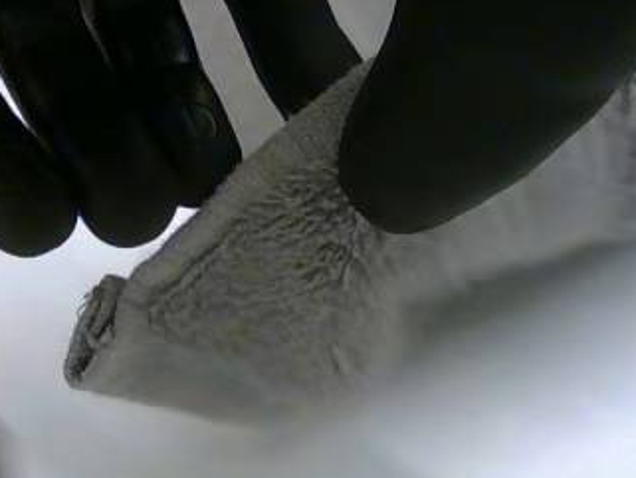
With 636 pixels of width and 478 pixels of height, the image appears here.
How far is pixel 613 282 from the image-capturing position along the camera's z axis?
8.96 inches

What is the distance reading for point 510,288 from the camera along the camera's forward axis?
23.8 centimetres

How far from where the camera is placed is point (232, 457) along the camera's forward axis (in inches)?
9.60

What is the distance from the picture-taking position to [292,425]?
241 mm

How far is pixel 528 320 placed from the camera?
23.1cm

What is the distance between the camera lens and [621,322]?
222 mm

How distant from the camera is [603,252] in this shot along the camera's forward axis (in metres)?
0.234

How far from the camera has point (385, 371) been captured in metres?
0.236
